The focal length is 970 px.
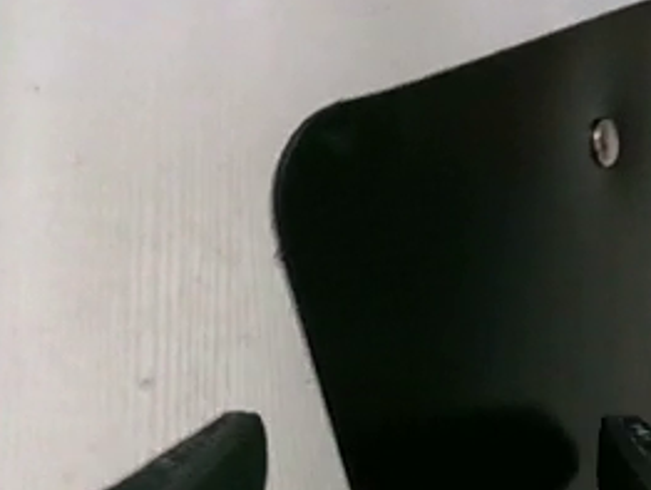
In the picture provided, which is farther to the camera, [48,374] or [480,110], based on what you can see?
[48,374]

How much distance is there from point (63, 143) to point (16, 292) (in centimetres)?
5.9

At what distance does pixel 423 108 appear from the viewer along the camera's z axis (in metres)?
0.13

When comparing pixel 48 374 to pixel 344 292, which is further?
pixel 48 374

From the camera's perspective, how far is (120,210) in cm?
36.8

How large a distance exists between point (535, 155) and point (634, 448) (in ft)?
0.15

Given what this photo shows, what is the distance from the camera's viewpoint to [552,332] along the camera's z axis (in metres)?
0.14

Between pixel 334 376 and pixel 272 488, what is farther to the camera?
pixel 272 488

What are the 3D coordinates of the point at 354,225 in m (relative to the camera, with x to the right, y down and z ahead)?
(0.004, -0.002, 0.117)

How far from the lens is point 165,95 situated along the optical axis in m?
0.38

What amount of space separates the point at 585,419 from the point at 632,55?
6.4 cm

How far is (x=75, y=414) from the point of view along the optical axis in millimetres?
342

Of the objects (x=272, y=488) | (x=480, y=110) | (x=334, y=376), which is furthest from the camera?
(x=272, y=488)

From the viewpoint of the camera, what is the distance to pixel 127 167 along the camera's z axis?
0.37 metres

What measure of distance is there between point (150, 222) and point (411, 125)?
253mm

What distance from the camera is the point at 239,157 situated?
14.79 inches

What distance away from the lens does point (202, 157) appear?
14.78 inches

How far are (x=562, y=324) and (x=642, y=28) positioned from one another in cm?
5.9

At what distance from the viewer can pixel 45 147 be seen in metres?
0.38

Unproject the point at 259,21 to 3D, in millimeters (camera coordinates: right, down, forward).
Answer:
(-24, -87, 396)

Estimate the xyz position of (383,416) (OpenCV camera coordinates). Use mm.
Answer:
(7, 21, 119)

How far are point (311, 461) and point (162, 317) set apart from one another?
7.4cm

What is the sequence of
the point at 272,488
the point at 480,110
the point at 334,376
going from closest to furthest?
the point at 334,376 < the point at 480,110 < the point at 272,488
